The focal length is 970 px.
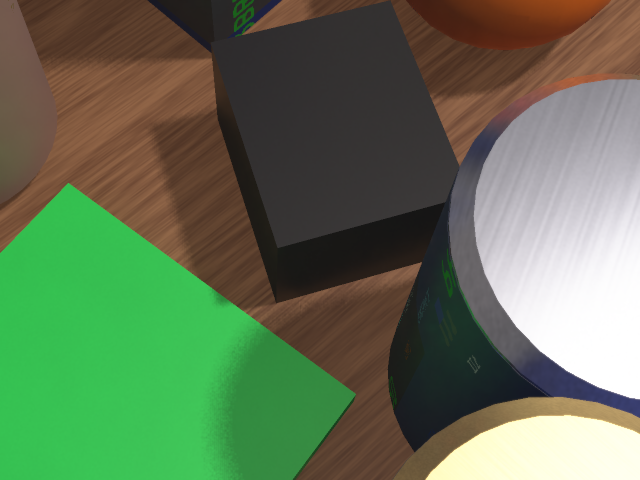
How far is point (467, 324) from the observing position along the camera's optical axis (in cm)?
18.3

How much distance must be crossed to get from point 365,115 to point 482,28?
0.172 ft

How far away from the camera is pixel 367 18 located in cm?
27.9

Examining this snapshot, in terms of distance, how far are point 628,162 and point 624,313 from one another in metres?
0.031

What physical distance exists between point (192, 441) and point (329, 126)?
93 millimetres

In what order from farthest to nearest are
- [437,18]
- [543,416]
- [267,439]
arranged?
[437,18] > [267,439] > [543,416]

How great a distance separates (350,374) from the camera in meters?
0.281

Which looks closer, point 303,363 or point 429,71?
point 303,363

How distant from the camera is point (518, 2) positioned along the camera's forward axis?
0.279 m

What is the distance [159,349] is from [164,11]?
0.391 ft

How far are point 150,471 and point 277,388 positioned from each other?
0.133 ft

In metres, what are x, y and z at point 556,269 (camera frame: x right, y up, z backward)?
(0.043, -0.005, -0.178)

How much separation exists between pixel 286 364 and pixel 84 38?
132 mm

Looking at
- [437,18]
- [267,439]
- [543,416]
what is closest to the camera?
[543,416]

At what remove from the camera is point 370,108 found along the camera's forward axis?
0.878ft

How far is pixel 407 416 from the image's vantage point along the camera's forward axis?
258 mm

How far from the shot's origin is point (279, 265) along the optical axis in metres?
0.261

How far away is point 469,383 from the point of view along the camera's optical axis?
198 mm

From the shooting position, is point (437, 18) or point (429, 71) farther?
point (429, 71)

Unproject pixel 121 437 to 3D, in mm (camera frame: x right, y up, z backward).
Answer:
(-54, -53, -263)

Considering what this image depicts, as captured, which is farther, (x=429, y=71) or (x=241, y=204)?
(x=429, y=71)

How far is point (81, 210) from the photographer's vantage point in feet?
0.947

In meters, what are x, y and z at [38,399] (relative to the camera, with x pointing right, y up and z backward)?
(-0.077, -0.044, -0.266)
